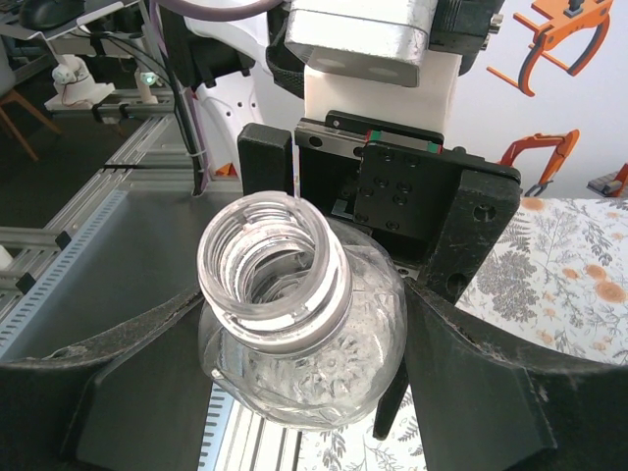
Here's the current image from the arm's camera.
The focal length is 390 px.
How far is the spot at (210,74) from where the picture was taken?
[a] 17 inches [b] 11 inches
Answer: [a]
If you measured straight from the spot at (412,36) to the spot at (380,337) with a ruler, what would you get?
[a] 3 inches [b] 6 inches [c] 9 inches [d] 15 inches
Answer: [a]
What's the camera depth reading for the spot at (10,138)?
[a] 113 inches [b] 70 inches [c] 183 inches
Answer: [a]
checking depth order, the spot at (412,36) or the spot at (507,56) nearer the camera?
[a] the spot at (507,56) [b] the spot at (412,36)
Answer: [b]
